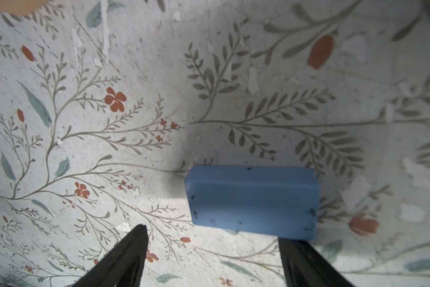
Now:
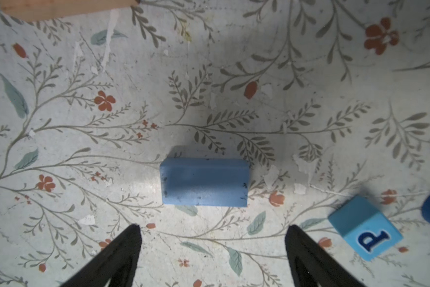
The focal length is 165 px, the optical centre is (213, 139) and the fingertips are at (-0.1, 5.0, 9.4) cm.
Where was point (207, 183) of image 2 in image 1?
[250, 205]
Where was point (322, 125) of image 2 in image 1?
out of view
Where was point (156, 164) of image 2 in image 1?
[183, 172]
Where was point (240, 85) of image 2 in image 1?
[301, 46]
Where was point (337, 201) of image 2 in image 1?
out of view
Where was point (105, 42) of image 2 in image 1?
[101, 20]
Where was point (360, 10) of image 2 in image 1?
out of view
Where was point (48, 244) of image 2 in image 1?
[96, 243]
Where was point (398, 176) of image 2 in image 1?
out of view
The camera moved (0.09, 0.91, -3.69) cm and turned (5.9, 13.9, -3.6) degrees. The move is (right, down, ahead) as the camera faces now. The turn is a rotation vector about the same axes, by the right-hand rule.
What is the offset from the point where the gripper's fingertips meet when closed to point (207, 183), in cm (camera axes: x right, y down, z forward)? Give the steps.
In image 1: (250, 205)
Lens distortion: small
Corrected for the turn = (250, 205) rotated by (-5.9, -13.9, 3.6) degrees = (205, 225)
Parallax in y = 225 - 183 = 42 px
Pixels from centre = 225 - 139 = 86 px
Depth = (focal length * move down - pixels from centre * move ahead) / parallax = (165 * 0.91 - 86 * (-3.69)) / 42 = (150.15 - (-317.34)) / 42 = 467.49 / 42 = 11.1 cm
Right of the camera ≈ -0.4 cm
Down from the camera ≈ 2.7 cm
From the fingertips = (right, down, depth) - fingertips = (-0.4, 2.7, 11.1) - (-0.1, 5.0, 9.4) = (-0.3, -2.3, 1.7) cm
Between the fingers? no
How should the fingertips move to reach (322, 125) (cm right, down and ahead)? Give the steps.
In image 1: out of view, so can't triangulate
Estimated depth ≈ 11.3 cm
Right of the camera = (x - centre x) * depth / focal length = (322 - 213) * 11.3 / 165 = 7.5 cm
Down from the camera = (y - centre y) * depth / focal length = (125 - 139) * 11.3 / 165 = -1.0 cm
From the fingertips = (right, down, depth) - fingertips = (7.5, -1.0, 11.3) - (-0.1, 5.0, 9.4) = (7.6, -6.0, 1.9) cm
Between the fingers? no
